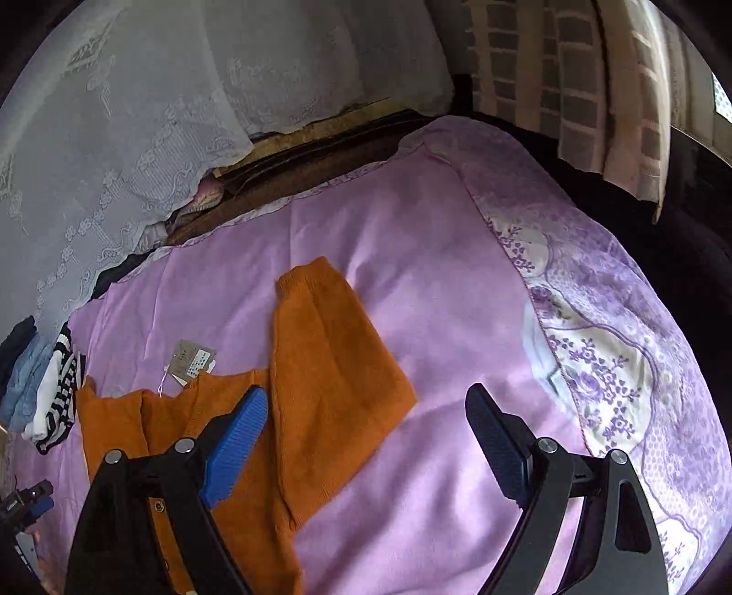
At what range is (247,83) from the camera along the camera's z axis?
0.340 meters

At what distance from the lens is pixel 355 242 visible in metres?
0.279

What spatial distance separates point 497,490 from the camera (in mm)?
120

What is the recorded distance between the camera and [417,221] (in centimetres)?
27.6

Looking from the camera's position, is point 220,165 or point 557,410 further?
point 220,165

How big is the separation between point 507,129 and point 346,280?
328 millimetres

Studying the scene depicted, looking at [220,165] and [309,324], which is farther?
[220,165]

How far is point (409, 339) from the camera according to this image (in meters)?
0.201

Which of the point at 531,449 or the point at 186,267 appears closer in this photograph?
the point at 531,449

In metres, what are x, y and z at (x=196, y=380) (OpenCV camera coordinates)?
(-0.159, 0.064, 0.221)

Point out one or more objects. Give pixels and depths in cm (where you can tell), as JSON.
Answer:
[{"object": "cardigan", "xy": [320, 389], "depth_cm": 19.3}, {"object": "lace-draped headboard", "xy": [137, 115]}, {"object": "tag", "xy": [192, 359], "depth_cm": 24.6}, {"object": "pink spread", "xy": [458, 321], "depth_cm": 19.8}]

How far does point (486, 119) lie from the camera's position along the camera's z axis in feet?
1.085

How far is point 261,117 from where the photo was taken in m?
0.398

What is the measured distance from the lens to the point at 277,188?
0.497m

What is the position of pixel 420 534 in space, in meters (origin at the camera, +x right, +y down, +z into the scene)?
(0.028, 0.120, 0.115)

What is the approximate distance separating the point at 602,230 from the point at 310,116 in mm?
500

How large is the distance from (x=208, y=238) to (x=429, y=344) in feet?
1.161

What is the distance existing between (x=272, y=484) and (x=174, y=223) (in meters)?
0.592
